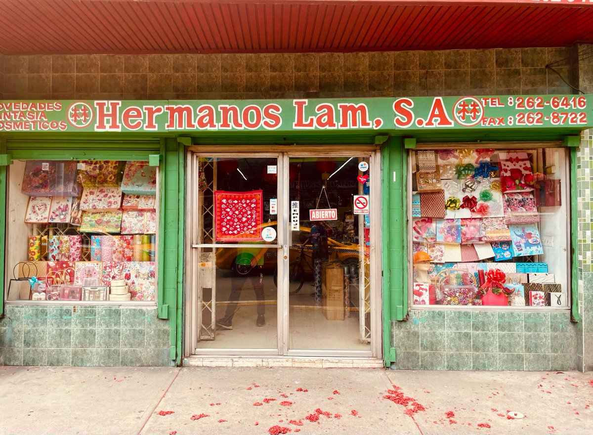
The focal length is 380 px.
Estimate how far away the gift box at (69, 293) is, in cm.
494.1
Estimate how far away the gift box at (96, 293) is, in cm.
492.2
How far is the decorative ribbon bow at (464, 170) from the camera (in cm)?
490.6
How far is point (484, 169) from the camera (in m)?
4.910
